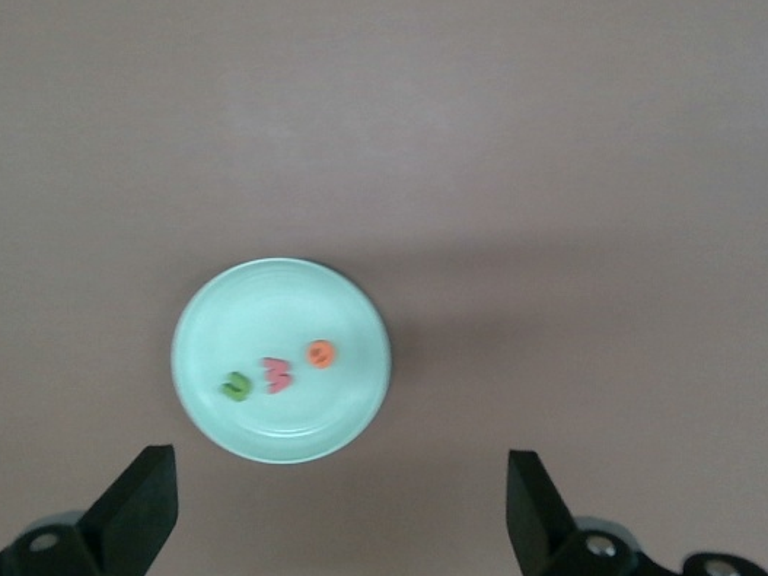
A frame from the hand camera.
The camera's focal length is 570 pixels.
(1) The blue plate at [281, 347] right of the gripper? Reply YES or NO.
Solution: NO
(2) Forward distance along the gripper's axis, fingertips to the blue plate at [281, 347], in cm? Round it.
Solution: 38
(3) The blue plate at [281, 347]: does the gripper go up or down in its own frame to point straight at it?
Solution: down
